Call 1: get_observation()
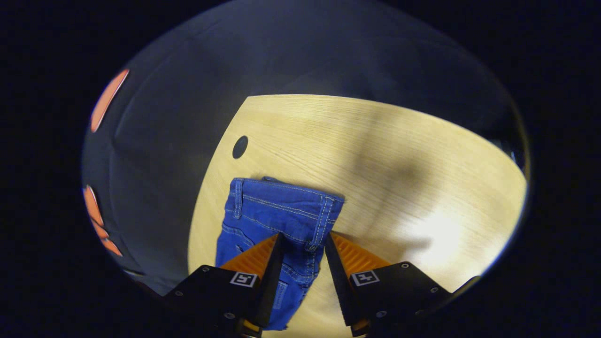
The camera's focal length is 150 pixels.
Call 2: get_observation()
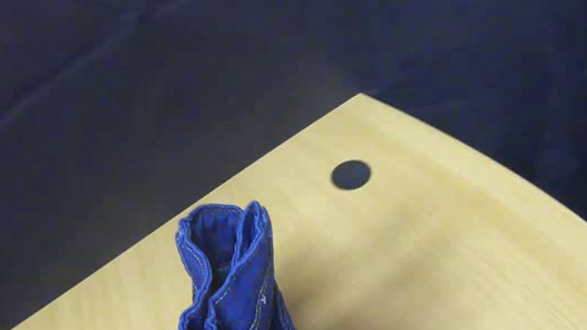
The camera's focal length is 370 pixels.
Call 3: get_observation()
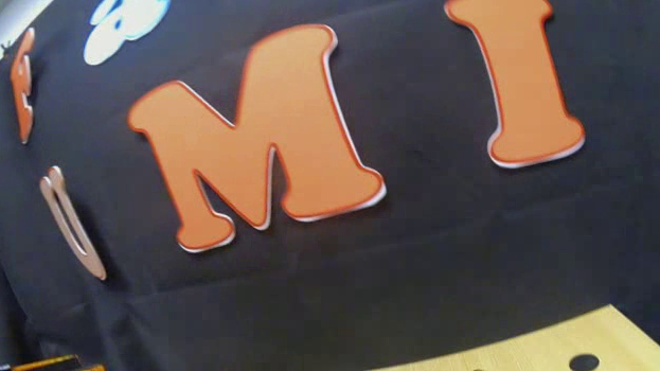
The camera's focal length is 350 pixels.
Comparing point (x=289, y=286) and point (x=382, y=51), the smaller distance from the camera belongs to point (x=382, y=51).
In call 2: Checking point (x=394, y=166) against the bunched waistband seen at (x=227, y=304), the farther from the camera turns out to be point (x=394, y=166).
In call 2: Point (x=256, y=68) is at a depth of forty-two centimetres.
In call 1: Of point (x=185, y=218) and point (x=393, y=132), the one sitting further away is point (x=185, y=218).
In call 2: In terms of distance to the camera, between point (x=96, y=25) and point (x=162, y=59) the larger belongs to point (x=162, y=59).
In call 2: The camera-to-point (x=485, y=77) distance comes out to fifty-one centimetres.
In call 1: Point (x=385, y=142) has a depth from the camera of fifteen centimetres.
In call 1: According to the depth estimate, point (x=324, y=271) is fourteen centimetres from the camera.
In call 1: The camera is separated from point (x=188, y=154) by thirty-seven centimetres.
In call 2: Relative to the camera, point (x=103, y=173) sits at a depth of thirty-eight centimetres.
